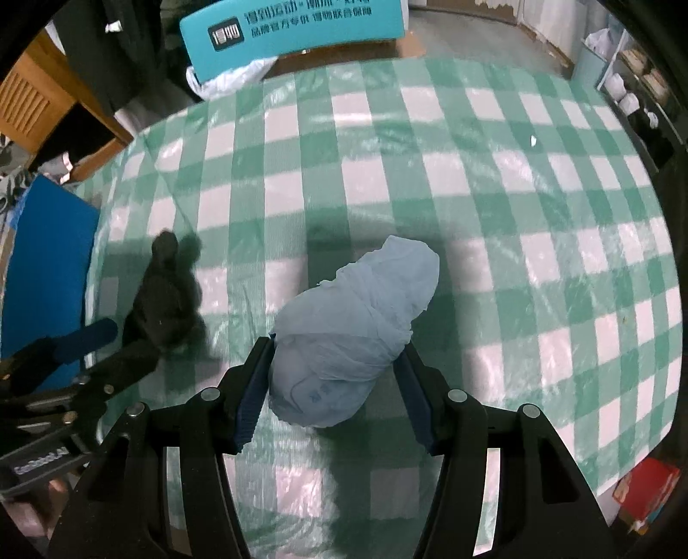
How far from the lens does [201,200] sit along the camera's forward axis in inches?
7.63

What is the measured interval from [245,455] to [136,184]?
0.261 m

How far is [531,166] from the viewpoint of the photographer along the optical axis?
154mm

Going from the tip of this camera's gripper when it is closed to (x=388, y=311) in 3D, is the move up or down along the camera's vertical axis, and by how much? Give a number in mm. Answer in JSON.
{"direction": "up", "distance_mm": 25}

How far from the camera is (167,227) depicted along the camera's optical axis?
0.191 metres

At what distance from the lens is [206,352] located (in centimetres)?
16.6

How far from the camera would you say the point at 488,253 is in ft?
0.502

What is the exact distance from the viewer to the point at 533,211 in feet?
0.492

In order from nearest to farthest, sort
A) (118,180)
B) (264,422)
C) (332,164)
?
1. (264,422)
2. (332,164)
3. (118,180)

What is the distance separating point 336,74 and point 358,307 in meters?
0.211

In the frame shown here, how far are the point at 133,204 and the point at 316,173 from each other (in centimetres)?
18.1

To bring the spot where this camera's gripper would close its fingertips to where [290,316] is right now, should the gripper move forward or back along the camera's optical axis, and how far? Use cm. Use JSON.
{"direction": "back", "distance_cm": 2.6}

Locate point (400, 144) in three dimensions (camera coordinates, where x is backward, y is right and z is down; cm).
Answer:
(-17.6, 5.0, -10.0)

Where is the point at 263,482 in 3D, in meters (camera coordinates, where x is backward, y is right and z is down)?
(-0.132, -0.046, 0.134)

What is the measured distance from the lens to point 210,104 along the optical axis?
202 millimetres

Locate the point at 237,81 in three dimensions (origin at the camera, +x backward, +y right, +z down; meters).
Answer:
(-0.317, -0.153, -0.314)

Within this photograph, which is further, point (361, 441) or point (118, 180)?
point (118, 180)

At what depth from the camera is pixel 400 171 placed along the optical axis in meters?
0.174

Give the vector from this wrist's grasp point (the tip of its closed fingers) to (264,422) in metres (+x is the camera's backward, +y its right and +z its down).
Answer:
(-0.019, -0.045, 0.056)

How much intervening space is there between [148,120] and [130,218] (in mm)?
587

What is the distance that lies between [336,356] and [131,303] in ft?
0.628

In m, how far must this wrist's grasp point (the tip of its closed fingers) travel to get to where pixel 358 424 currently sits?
0.053

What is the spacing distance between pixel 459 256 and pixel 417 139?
94 millimetres

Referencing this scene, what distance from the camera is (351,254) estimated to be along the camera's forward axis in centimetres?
16.9

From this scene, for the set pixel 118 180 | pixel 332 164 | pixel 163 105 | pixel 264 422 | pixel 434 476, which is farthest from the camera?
pixel 163 105

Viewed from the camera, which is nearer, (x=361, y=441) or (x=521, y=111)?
(x=361, y=441)

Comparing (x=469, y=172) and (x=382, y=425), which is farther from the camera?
(x=469, y=172)
